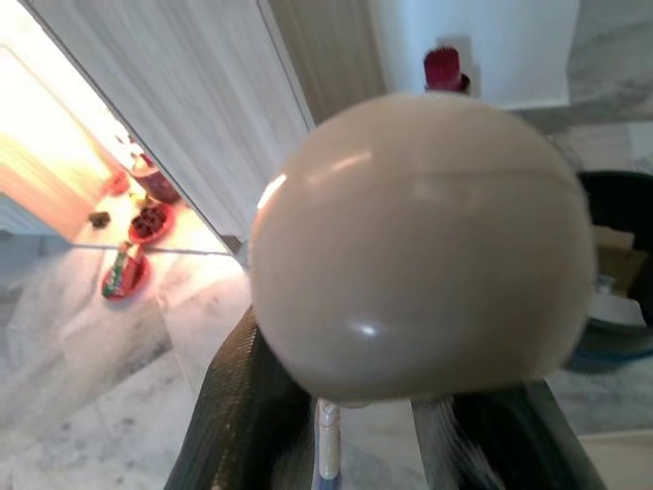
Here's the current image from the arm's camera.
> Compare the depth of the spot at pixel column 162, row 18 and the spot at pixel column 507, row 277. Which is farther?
The spot at pixel column 162, row 18
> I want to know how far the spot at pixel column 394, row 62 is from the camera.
1016 mm
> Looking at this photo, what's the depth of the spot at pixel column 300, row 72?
630 mm
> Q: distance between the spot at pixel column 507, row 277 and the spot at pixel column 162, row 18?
686 mm
